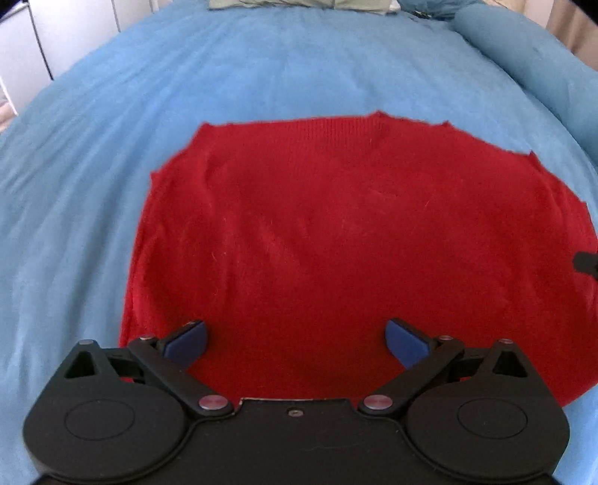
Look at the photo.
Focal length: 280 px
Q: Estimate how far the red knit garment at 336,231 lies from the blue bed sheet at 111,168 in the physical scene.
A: 20.9 cm
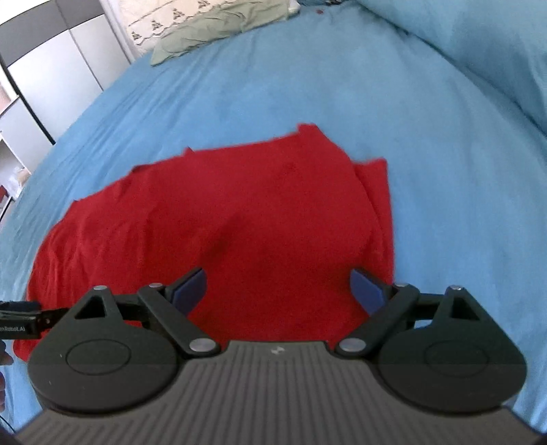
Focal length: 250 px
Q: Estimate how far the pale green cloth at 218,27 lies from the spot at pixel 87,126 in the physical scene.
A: 58.1 cm
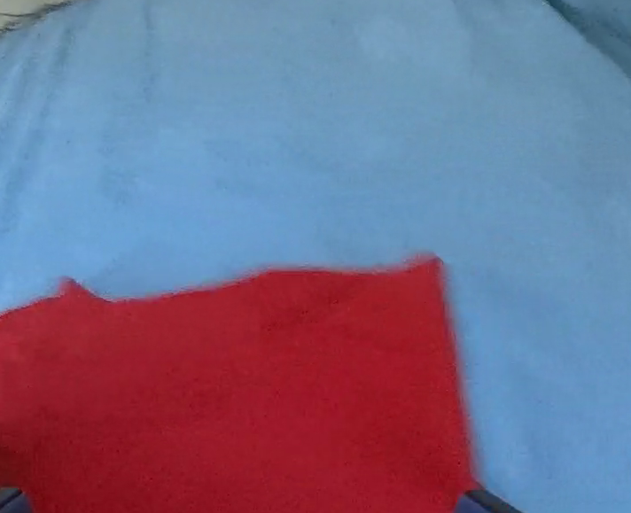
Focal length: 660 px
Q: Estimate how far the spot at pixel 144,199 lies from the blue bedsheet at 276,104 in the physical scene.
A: 12.7 cm
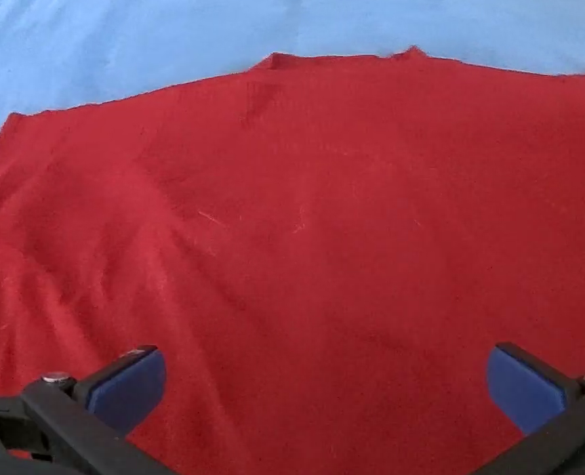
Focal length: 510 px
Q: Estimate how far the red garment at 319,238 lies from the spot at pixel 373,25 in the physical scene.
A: 18.1 cm
